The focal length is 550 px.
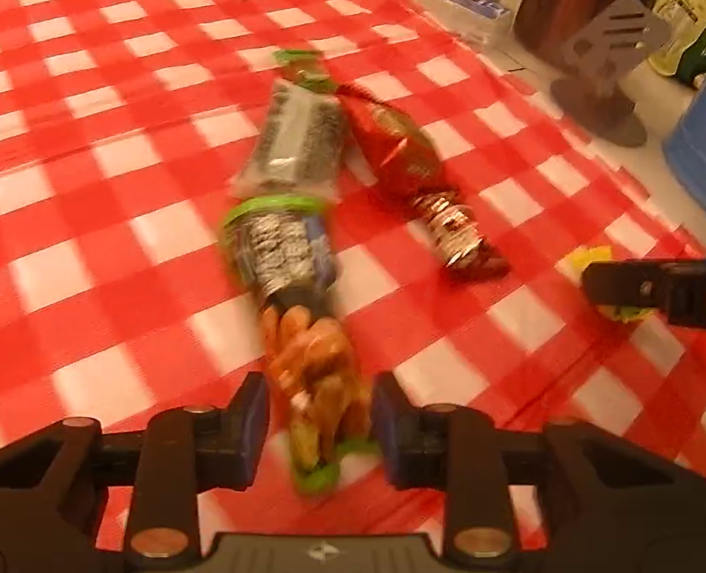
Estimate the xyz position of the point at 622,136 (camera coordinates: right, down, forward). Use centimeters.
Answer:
(20.9, -11.1, 37.8)

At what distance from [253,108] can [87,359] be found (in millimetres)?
171

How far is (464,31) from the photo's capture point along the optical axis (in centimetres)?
40.5

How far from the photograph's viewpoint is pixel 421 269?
0.244 m

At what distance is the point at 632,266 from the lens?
0.207 m

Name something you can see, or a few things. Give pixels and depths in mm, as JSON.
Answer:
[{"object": "grey packet", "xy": [296, 139], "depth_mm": 248}, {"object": "long green-edged nut packet", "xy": [293, 301], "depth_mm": 185}, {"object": "grey phone stand", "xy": [607, 80], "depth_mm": 339}, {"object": "red packet", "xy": [400, 146], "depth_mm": 246}, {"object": "small brown candy", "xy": [455, 235], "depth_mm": 245}]

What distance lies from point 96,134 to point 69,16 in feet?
0.510

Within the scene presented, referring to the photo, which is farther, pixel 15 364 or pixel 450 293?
pixel 450 293

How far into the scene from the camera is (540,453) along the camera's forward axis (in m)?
0.095

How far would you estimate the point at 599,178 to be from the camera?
1.068 feet

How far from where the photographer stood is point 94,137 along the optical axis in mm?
250

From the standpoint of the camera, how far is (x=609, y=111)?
0.392 m

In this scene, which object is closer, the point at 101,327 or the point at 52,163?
the point at 101,327

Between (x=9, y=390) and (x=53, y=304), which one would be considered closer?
(x=9, y=390)

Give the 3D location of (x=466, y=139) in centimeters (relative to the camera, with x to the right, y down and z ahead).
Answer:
(6.8, -8.7, 31.7)

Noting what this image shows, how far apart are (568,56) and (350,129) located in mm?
207

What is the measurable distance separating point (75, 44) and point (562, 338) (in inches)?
13.26

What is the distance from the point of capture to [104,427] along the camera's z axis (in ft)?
0.550
